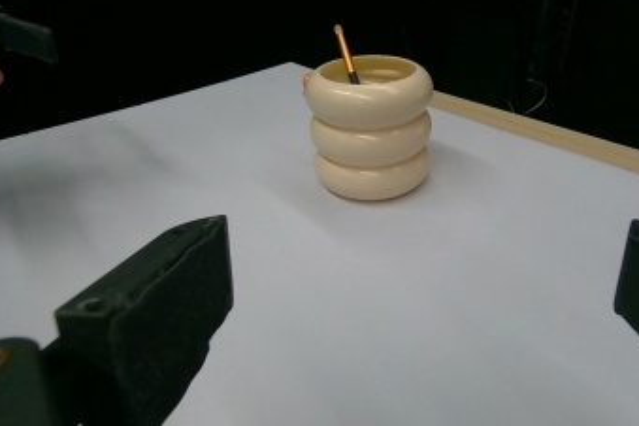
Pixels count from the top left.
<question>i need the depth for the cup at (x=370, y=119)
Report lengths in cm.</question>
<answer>29.7 cm or so.</answer>
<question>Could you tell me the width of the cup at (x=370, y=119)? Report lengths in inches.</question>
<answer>Somewhere near 3.8 in.</answer>
